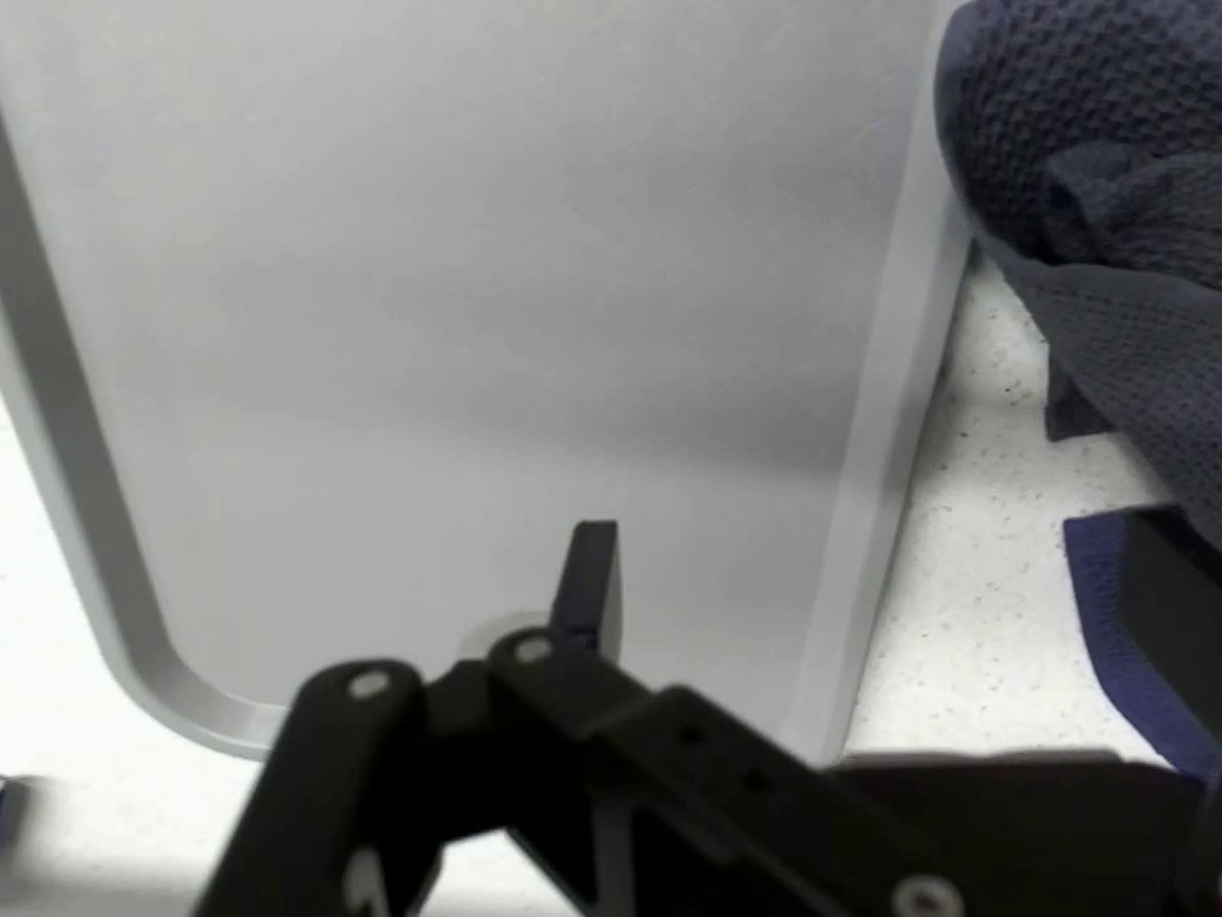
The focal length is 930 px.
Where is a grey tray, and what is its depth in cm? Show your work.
Location: (485, 317)
Endpoints: (0, 380), (937, 380)
Size in pixels = 937 - 0 = 937 px
Real size ~ 30.5 cm
Distance = focal length * real size / size in pixels = 930 * 30.5 / 937 = 30.3 cm
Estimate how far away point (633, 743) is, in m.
0.089
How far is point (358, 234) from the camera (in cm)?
28.8
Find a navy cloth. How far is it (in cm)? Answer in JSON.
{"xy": [1096, 597], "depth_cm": 34.1}
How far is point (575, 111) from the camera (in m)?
0.263
